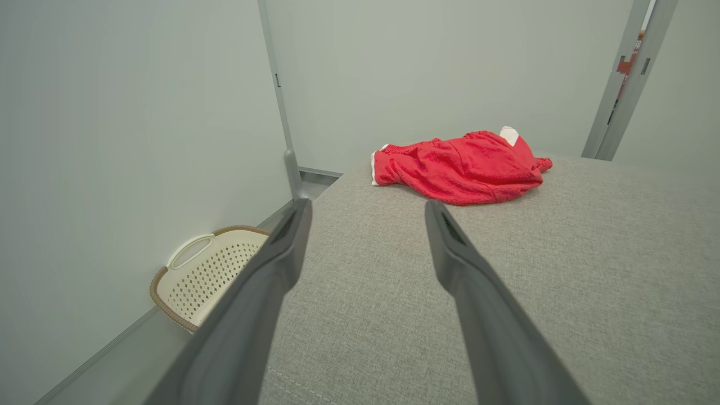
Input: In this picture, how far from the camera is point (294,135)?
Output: 106.7 cm
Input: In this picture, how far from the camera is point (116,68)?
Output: 43.2 cm
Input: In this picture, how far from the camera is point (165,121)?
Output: 51.7 cm
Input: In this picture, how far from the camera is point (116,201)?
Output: 47.4 cm
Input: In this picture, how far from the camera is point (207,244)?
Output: 64.5 cm
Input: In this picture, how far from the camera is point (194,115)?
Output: 56.3 cm
